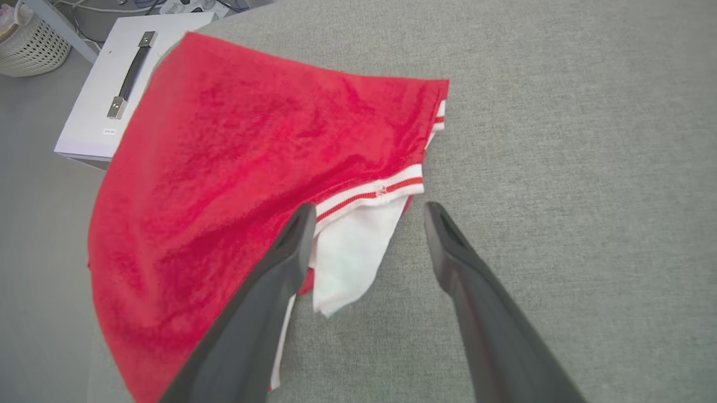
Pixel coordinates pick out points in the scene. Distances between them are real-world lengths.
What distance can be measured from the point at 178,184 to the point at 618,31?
0.30 m

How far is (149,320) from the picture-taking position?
13.4 centimetres

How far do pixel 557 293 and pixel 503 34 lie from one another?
0.579ft

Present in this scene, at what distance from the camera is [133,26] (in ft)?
1.83

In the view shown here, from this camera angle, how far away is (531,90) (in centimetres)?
17.7

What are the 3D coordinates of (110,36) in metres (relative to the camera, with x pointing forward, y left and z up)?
(0.560, 0.532, 0.337)

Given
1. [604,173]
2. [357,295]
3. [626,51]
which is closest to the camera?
[357,295]

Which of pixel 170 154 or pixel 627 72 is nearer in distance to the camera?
pixel 170 154

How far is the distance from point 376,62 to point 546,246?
0.544ft

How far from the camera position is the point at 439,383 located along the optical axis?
0.468 feet

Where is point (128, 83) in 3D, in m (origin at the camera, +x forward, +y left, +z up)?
(0.507, 0.438, 0.209)

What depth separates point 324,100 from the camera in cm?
14.5

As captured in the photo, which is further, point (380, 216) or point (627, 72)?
point (627, 72)

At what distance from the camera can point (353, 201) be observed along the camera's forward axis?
136 mm

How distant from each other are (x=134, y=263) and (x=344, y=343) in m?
0.12

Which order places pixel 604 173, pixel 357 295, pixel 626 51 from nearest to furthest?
pixel 357 295 < pixel 604 173 < pixel 626 51

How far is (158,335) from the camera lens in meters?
0.14

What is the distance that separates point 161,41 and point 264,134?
1.958 feet

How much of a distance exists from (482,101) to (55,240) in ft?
3.30

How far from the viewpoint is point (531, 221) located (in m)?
0.15

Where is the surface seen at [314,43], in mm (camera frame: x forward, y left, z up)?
(223, 35, 123)

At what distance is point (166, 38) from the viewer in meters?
0.54

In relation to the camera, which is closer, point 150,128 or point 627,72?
point 150,128
